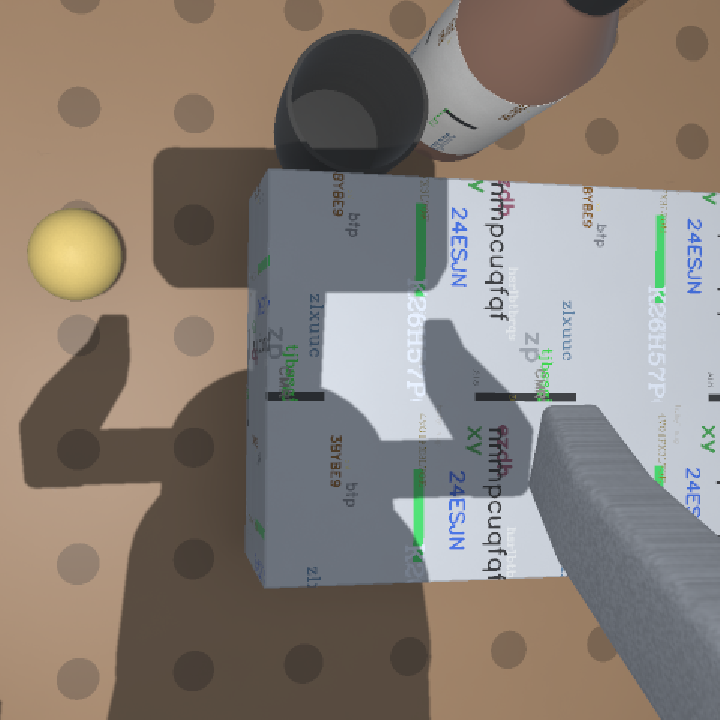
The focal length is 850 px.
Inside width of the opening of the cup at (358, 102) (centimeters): 5.7 centimetres
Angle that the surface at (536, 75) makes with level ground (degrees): 62°
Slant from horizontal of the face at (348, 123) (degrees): 0°
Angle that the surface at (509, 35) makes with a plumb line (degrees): 28°
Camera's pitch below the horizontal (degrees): 76°
